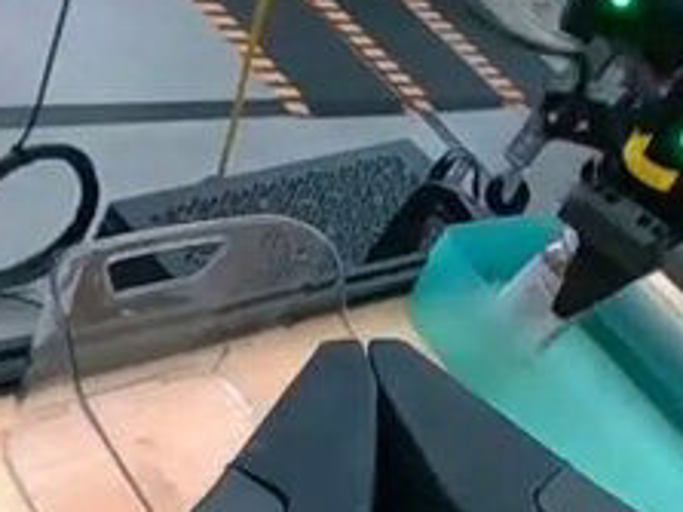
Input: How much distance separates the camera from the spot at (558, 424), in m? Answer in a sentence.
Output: Looking through the camera, the spot at (558, 424) is about 0.627 metres away.
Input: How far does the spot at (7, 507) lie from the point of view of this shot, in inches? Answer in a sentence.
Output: In camera coordinates, the spot at (7, 507) has a depth of 17.1 inches.
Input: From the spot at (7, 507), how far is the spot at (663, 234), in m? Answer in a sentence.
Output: The vector from the spot at (7, 507) to the spot at (663, 234) has a length of 0.356 metres.
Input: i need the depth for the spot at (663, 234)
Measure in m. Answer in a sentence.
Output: The distance from the camera to the spot at (663, 234) is 0.538 metres.
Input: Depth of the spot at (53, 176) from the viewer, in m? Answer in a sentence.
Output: The spot at (53, 176) appears at a camera distance of 1.890 metres.
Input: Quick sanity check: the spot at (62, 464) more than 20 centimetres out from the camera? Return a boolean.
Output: true
